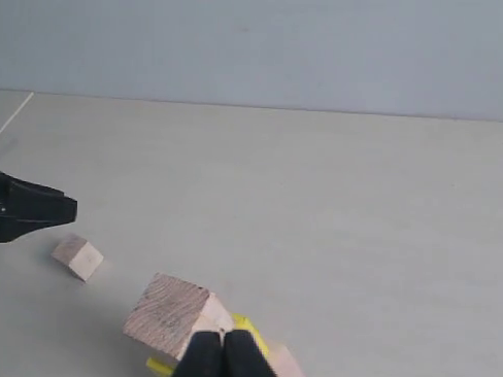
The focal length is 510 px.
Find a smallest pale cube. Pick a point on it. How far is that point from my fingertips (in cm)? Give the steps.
Where the fingertips would meet: at (221, 370), depth ≈ 12.0 cm
Smallest pale cube: at (74, 251), depth ≈ 63.4 cm
Ahead = object depth − fingertip depth = 63.4 − 12.0 = 51.4 cm
Right of the fingertips ≈ -17.6 cm
Down from the fingertips ≈ -0.4 cm
Total distance = √(ahead² + right² + down²) = √(51.4² + (-17.6)² + (-0.4)²) = 54.3 cm
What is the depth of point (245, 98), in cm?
73.3
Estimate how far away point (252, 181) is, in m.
0.65
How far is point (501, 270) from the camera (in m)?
0.47
